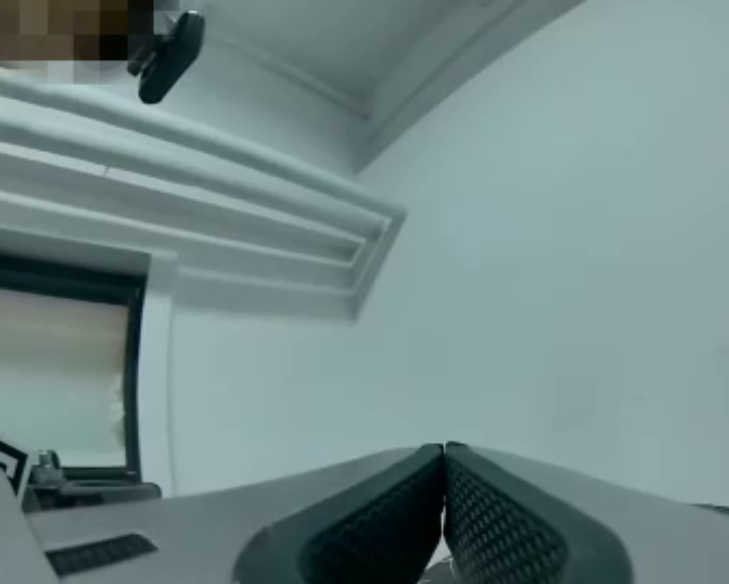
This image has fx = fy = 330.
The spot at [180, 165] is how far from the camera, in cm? That's 118.2 cm.
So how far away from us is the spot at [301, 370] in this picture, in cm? About 160.0 cm.
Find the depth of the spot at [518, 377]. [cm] Estimated at 101.1 cm.
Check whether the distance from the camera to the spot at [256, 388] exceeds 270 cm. no
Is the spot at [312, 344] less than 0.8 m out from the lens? no
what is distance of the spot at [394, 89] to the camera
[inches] 80.5 in from the camera.
